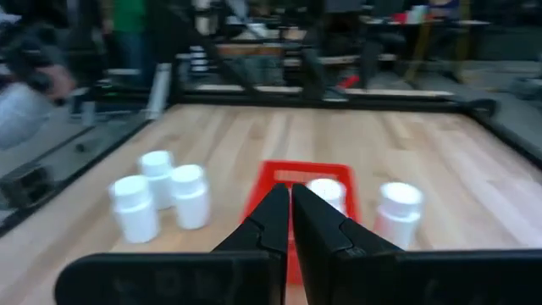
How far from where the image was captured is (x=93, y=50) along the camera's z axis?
72.1 centimetres

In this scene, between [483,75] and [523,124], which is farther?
[483,75]

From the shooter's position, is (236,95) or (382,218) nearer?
(382,218)

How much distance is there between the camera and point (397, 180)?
42.1 cm

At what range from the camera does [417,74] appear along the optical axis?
4363mm

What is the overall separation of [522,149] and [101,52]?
0.970 meters

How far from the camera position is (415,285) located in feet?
0.117

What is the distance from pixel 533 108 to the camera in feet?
10.040

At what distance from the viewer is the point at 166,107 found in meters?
0.715

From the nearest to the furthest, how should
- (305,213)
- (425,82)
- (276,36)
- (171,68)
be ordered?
1. (305,213)
2. (171,68)
3. (276,36)
4. (425,82)

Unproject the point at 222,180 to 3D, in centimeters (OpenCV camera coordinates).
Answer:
(-7.3, 4.6, 42.8)

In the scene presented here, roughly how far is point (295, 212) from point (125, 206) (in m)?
0.259

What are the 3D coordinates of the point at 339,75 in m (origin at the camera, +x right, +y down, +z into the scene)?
(0.120, -0.127, 0.472)

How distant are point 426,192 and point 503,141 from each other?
272 mm

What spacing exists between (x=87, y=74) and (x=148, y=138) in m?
0.357

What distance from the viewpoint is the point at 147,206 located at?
0.998ft

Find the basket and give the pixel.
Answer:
(290,223)

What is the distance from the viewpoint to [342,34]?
17.63 inches
